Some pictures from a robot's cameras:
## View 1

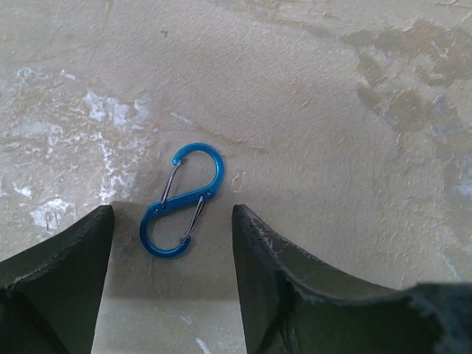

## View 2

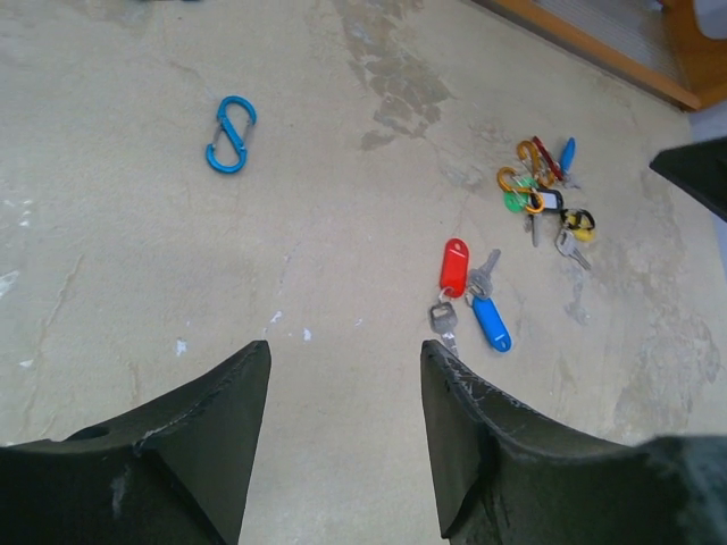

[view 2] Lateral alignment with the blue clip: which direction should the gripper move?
left
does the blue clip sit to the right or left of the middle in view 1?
left
